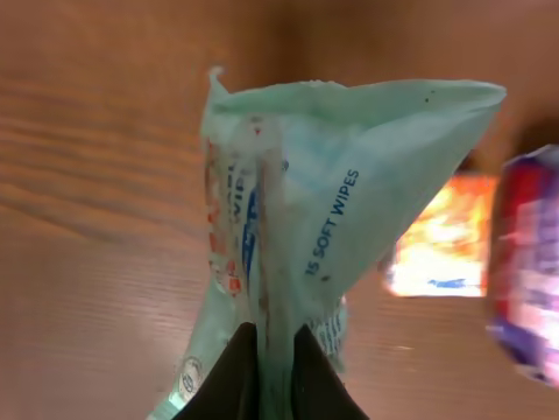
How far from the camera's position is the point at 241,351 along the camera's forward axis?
0.077 meters

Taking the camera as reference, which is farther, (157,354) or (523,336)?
(157,354)

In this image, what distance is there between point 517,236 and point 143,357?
0.244 m

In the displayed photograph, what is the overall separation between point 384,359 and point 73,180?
0.233m

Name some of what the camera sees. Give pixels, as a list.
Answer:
- pale green soft wipes pack (341, 198)

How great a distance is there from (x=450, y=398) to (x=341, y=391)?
0.248 meters

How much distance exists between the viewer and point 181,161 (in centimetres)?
23.3

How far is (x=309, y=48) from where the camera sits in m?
0.232

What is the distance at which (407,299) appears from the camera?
0.830ft

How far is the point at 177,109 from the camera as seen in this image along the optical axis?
9.05 inches

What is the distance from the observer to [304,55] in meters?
0.232

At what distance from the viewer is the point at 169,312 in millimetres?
243

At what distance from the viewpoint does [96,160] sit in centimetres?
23.0

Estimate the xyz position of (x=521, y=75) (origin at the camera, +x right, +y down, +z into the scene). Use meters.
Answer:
(0.153, -0.085, 0.243)

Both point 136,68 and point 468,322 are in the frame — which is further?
point 468,322

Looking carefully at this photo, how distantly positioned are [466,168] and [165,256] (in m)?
0.201

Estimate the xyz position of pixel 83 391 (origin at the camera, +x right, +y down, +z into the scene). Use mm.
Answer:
(-130, 120, 244)
